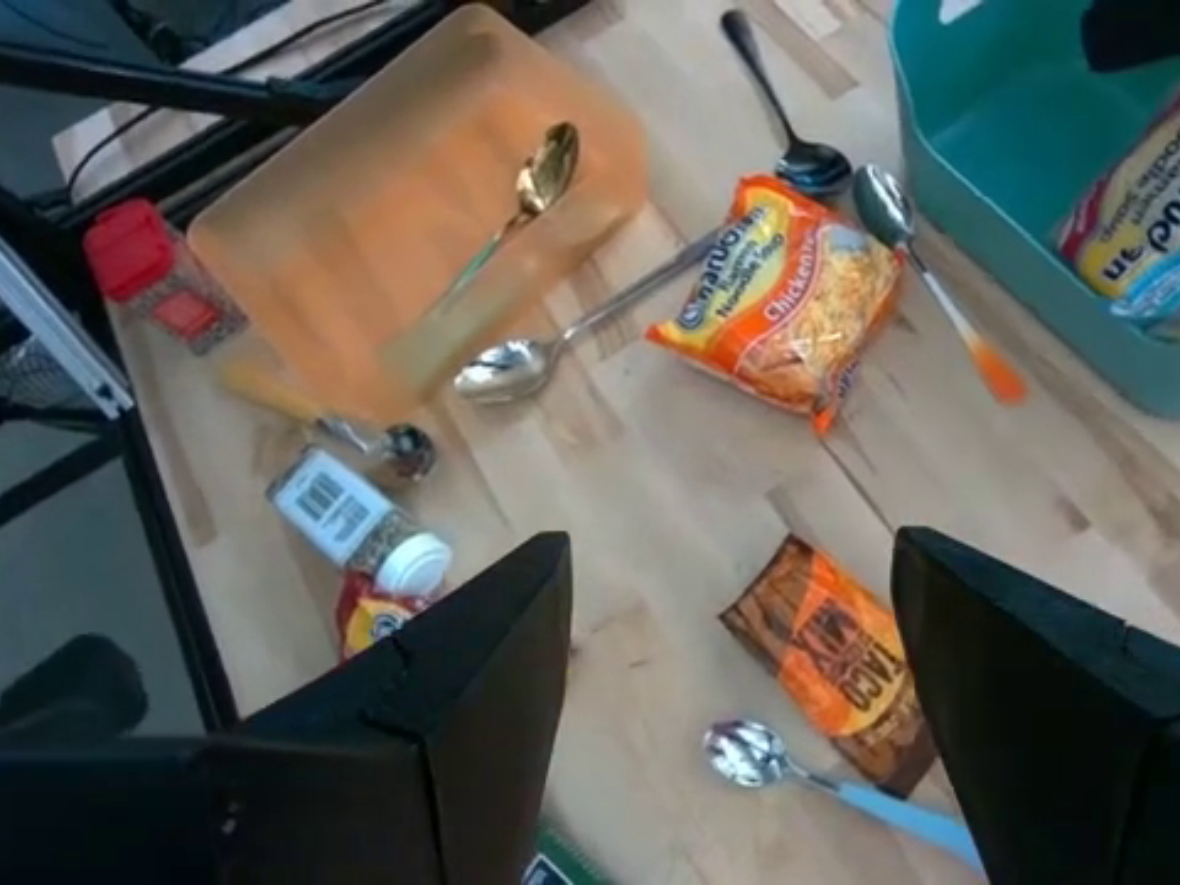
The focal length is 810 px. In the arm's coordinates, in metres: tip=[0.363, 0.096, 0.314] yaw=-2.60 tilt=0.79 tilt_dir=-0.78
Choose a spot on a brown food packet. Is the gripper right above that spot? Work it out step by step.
Brown food packet: pixel (827, 645)
Where the gripper would land: (847, 716)
Error right in the picture ≈ -0.007 m
Error up in the picture ≈ 0.033 m
Picture right, in the arm's axes = (cos(yaw), sin(yaw)) = (cos(-2.60), sin(-2.60)) = (-0.857, -0.516)
Picture up, in the arm's axes = (-sin(yaw), cos(yaw)) = (0.516, -0.857)
Move = error right × picture right + error up × picture up = -0.007 × (-0.857, -0.516) + 0.033 × (0.516, -0.857) = (0.023, -0.025) m
New position = tip + move = (0.363, 0.096) + (0.023, -0.025) = (0.386, 0.071) m
Length of the move = √(0.023² + (-0.025)²) = 0.034 m
Lined up (within 0.02 m)? 0.034 ≥ 0.02, so no
